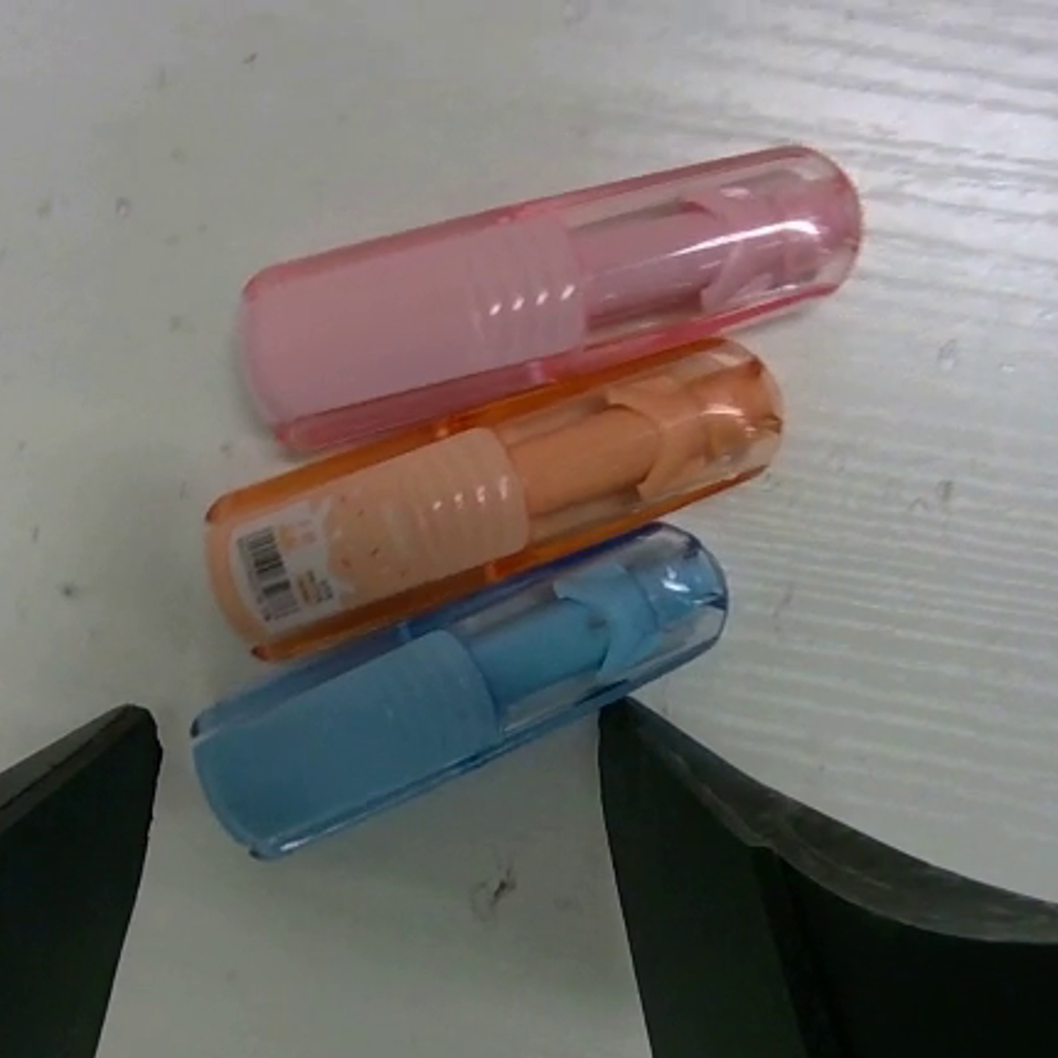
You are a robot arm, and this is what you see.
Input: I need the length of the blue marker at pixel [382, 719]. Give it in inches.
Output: 3.2
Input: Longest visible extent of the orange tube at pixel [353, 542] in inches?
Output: 3.3
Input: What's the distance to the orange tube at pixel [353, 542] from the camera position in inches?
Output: 5.5
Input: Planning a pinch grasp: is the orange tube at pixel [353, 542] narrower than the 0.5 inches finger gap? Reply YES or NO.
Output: NO.
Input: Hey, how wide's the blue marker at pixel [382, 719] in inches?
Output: 0.9
